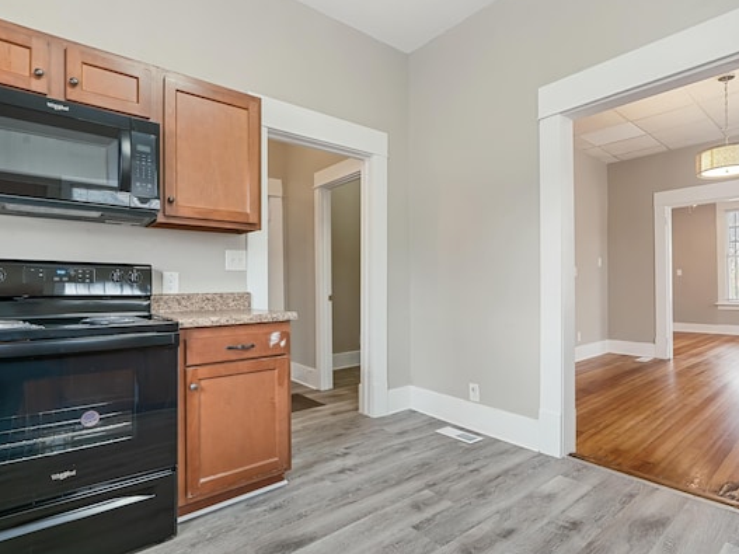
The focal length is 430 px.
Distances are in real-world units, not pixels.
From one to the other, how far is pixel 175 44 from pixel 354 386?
336 cm

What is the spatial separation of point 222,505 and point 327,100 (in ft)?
9.02

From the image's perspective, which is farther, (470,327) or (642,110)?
(642,110)

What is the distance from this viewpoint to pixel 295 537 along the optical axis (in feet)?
6.15

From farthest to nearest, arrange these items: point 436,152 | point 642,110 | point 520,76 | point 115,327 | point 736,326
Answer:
1. point 736,326
2. point 642,110
3. point 436,152
4. point 520,76
5. point 115,327

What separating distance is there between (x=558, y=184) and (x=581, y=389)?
264 cm

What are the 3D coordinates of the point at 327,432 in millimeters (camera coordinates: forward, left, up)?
(3169, 305, -1156)

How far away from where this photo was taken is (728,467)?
242 cm

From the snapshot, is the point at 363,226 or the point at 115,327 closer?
the point at 115,327

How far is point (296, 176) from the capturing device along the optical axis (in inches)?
192

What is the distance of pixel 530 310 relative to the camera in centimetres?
285

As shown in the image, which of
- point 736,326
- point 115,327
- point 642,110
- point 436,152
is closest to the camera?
point 115,327

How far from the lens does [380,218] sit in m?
3.59

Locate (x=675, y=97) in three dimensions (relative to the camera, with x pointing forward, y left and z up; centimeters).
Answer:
(411, -306, 179)

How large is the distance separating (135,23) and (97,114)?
81 centimetres

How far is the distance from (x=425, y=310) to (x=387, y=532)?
79.8 inches

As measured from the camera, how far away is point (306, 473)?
8.21ft

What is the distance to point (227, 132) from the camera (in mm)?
2444

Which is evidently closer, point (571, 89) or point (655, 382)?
point (571, 89)

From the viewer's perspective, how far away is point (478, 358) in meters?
3.21

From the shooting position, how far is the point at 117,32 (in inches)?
94.8

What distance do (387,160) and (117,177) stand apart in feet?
7.03

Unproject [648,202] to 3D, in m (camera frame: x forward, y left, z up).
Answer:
(6.04, -4.10, 1.09)
